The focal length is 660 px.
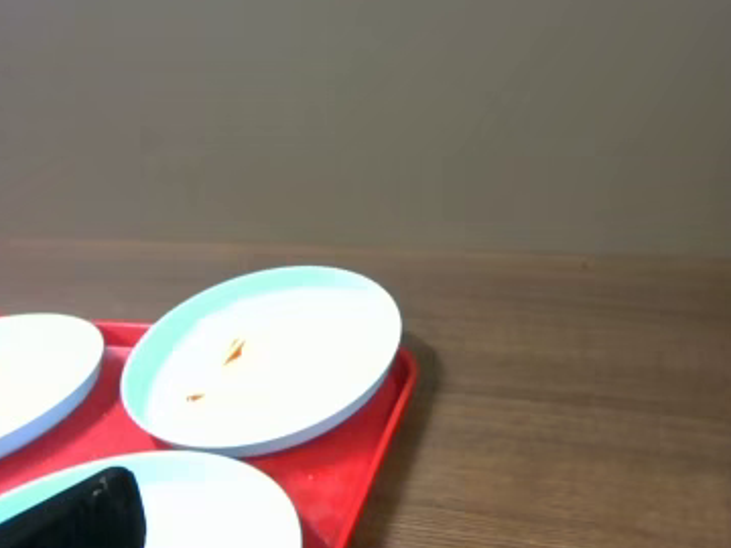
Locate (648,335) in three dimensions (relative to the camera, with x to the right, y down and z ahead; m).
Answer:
(0.208, 0.046, 0.460)

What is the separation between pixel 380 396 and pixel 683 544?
19.8 cm

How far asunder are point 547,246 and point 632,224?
0.266ft

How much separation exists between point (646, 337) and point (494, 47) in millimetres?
271

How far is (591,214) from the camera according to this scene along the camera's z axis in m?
0.579

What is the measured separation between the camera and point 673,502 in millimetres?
320

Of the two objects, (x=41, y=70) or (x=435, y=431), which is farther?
(x=41, y=70)

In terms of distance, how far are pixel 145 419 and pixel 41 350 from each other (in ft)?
0.537

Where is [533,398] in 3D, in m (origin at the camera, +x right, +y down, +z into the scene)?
(0.108, 0.080, 0.412)

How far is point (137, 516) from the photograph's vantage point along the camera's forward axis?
101 mm

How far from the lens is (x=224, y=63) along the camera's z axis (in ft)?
2.061

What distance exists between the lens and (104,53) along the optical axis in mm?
664

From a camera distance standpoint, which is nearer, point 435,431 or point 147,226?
point 435,431

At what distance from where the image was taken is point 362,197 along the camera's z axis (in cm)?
64.5

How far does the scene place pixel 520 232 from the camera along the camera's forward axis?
609 mm

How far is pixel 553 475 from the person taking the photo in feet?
1.145

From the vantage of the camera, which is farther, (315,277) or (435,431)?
(315,277)

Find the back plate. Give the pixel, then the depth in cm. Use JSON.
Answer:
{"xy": [262, 358], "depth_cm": 46.8}
